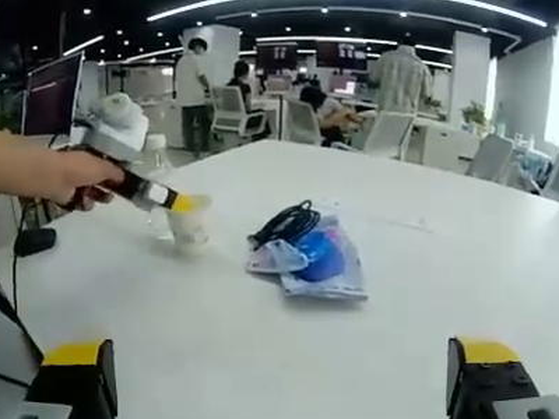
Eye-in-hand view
farther of the point at column 207, row 20 and the point at column 343, row 204 = point at column 207, row 20
camera range to the point at column 130, row 21 (meters) = 4.28
depth at the point at column 494, row 210 (meters) = 0.67
measured depth of the point at column 273, row 88 (meters) = 3.60
the point at column 364, row 208 distance to camera (meters) = 0.64
the point at column 450, row 111 depth from viewpoint (meters) = 4.47
